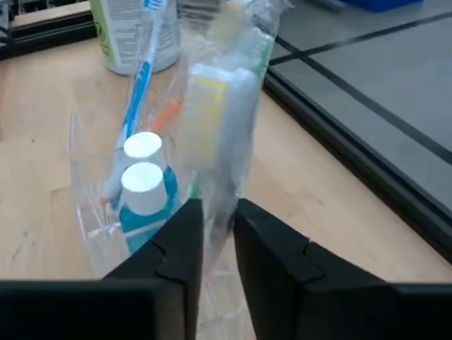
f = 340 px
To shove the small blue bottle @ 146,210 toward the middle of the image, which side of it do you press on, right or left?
left
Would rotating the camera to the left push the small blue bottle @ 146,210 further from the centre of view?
no
